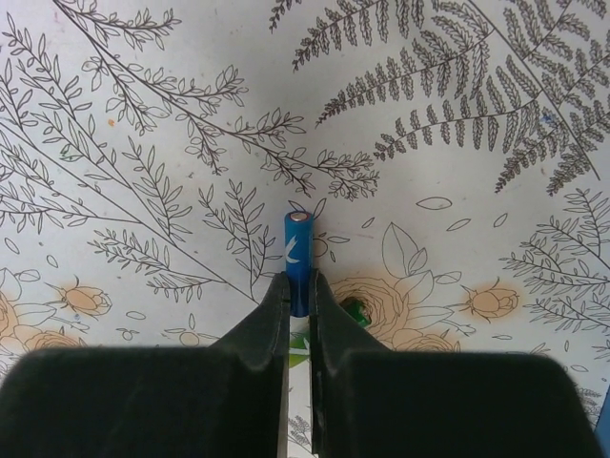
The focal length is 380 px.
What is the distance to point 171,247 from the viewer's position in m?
0.145

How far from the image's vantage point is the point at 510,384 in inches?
1.28

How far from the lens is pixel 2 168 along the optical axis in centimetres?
13.0

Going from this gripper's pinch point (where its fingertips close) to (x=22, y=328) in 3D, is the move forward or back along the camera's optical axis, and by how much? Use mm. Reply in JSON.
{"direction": "forward", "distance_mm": 19}

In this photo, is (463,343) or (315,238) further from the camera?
(463,343)

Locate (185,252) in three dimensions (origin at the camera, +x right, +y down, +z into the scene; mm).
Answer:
(-47, 7, 146)

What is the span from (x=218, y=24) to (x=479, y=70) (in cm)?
7.8

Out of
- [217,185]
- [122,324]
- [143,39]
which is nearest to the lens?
[143,39]

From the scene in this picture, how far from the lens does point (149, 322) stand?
0.165m

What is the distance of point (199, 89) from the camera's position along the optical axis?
0.380 feet

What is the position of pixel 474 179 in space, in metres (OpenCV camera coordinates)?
(0.058, -0.018, 0.129)

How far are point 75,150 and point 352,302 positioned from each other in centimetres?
11.7

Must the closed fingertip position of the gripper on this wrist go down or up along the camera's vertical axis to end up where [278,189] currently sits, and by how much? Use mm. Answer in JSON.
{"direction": "up", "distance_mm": 34}

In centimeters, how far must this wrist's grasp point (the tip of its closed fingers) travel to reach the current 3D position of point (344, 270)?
1.7

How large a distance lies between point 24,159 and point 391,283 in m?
0.142

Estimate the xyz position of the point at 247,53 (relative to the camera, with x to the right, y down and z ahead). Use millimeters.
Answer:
(-17, -53, 111)

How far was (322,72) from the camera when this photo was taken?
113 mm

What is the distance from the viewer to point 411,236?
0.460 ft

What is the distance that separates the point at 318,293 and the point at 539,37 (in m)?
0.099

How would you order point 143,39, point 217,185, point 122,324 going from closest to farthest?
1. point 143,39
2. point 217,185
3. point 122,324

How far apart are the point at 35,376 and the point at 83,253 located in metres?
0.131

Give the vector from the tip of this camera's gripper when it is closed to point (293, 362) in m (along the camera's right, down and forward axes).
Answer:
(-0.004, 0.036, 0.012)

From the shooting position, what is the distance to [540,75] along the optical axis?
0.112 m

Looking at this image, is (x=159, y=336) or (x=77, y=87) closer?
(x=77, y=87)

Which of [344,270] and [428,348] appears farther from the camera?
[428,348]

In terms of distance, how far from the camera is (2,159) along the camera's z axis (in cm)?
12.8

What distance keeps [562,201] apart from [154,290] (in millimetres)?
160
